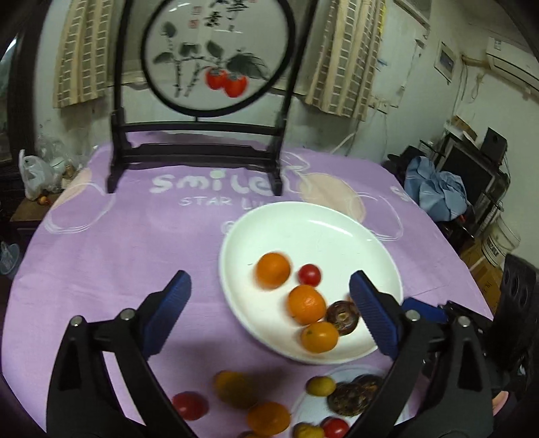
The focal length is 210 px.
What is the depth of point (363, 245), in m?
0.315
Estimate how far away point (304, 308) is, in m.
0.188
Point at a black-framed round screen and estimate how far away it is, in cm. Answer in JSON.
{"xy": [215, 57], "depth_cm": 26.8}
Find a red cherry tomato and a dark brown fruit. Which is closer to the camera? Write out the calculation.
Red cherry tomato: pixel (309, 275), depth ≈ 23.8 cm
Dark brown fruit: pixel (343, 317), depth ≈ 19.9 cm
Depths: 19.9 < 23.8
Closer: dark brown fruit
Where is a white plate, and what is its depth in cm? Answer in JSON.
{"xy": [337, 229], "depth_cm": 33.7}
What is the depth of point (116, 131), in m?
0.296
